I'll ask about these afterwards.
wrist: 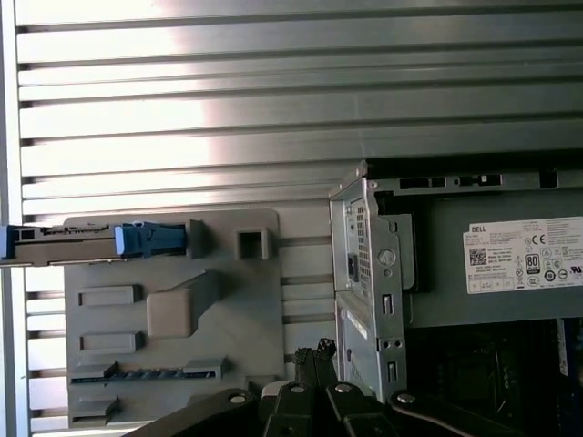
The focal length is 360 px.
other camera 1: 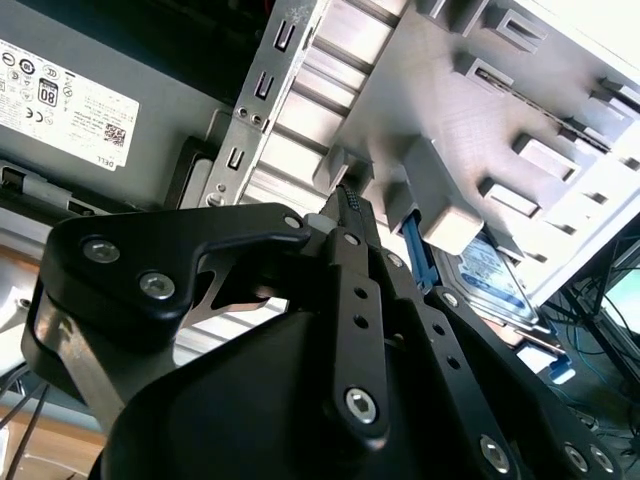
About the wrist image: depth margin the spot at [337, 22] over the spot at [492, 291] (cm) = 16.1
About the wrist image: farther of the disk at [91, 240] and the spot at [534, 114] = spot at [534, 114]
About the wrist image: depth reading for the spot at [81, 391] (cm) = 35.5
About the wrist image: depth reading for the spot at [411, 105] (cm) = 37.8
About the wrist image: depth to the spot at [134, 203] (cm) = 37.0
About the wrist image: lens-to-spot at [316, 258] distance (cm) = 37.2
